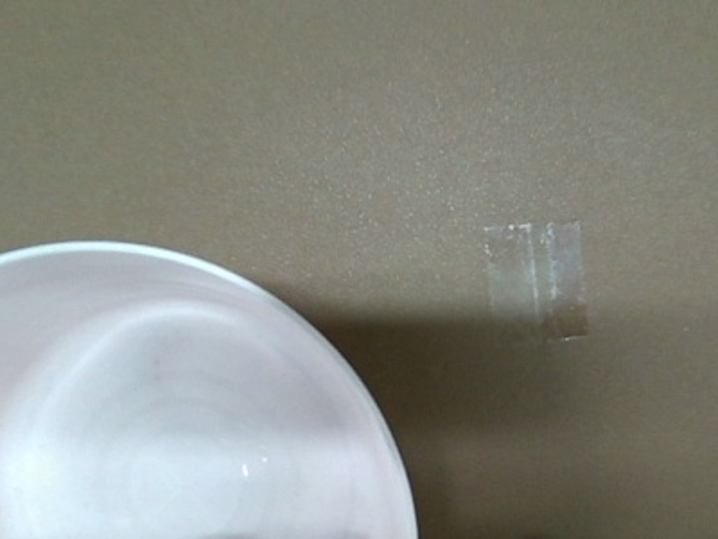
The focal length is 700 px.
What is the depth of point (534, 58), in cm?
16.8
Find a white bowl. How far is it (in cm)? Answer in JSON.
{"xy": [81, 415], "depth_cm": 17.0}
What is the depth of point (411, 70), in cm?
16.8
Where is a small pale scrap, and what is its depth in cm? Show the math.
Position in the image: (537, 284)
Opposite edges: (532, 224), (539, 339)
Size in pixels = √((539 - 532)² + (339 - 224)²) = 115 px
Physical size ≈ 2.8 cm
Depth = focal length · physical size / size in pixels = 700 · 2.8 / 115 = 17.0 cm
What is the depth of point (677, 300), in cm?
17.2
